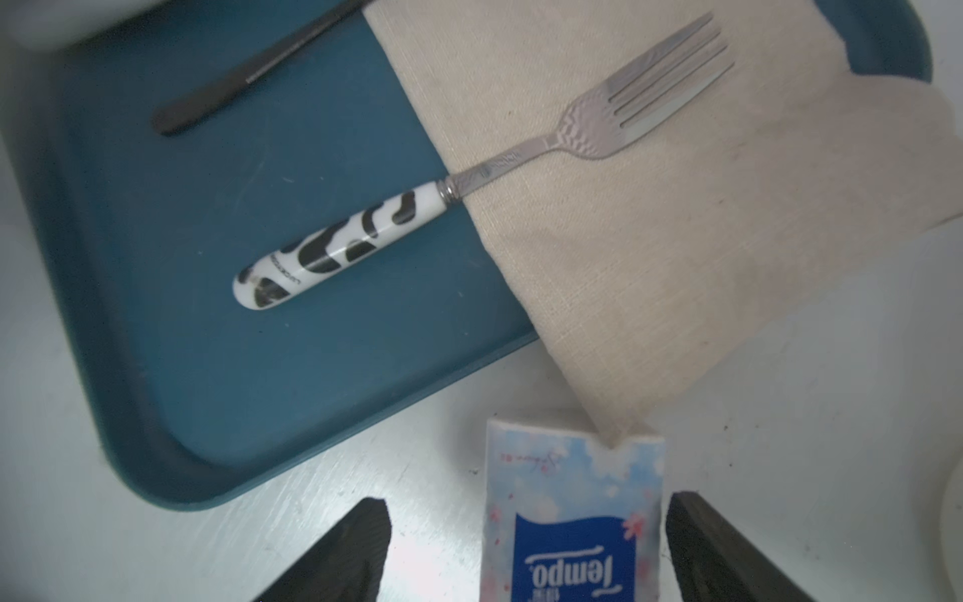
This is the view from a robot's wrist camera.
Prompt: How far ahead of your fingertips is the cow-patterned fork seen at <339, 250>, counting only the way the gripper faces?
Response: Roughly 5.5 centimeters.

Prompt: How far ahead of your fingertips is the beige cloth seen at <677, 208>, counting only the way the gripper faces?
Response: Roughly 6.0 centimeters.

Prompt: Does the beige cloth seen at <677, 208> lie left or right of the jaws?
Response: Right.

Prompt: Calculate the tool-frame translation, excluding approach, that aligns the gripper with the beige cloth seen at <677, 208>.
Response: Right 5.7 centimeters, then up 6.5 centimeters.

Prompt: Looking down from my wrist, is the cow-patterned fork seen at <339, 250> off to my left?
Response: Yes.

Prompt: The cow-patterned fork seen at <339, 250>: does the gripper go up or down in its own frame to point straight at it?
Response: Up.

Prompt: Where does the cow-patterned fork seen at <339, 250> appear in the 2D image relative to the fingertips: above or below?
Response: Above.

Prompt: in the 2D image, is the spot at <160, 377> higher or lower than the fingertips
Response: Higher.

